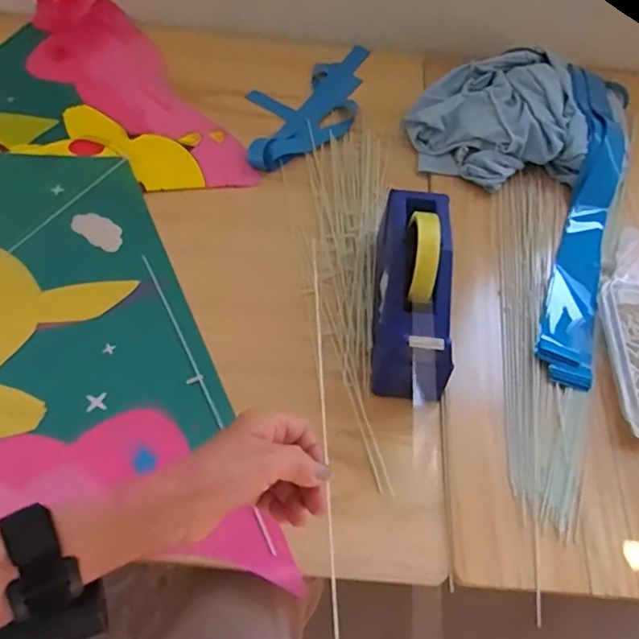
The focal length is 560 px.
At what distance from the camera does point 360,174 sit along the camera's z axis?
2.385 ft

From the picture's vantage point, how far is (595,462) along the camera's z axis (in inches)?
21.38

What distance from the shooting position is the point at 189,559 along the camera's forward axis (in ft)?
1.563

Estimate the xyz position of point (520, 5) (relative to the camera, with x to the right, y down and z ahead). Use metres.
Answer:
(0.410, -0.642, 1.153)

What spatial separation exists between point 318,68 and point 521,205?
36.2cm

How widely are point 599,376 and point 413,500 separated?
243 mm

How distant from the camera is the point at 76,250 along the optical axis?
64.5 cm

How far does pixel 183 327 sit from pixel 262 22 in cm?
76.2

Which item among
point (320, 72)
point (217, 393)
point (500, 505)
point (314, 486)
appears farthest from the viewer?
point (320, 72)

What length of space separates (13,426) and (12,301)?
145 mm

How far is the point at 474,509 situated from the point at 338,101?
57.8 cm

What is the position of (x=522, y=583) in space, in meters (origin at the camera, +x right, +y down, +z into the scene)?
(0.171, 0.222, 0.476)

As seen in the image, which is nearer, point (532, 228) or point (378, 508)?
point (378, 508)

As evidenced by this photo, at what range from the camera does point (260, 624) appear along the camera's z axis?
45.8cm

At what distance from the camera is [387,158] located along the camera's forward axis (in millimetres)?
751

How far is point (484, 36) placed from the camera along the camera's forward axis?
3.933ft

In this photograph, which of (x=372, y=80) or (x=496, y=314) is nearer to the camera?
(x=496, y=314)

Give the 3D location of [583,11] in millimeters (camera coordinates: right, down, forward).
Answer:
(519, -605, 1108)

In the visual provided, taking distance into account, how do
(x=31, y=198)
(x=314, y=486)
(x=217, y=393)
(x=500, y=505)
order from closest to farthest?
(x=314, y=486) < (x=500, y=505) < (x=217, y=393) < (x=31, y=198)

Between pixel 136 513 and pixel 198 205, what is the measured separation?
0.445 metres

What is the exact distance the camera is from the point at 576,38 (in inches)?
44.51

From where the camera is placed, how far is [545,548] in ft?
1.609

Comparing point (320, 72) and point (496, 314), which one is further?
point (320, 72)
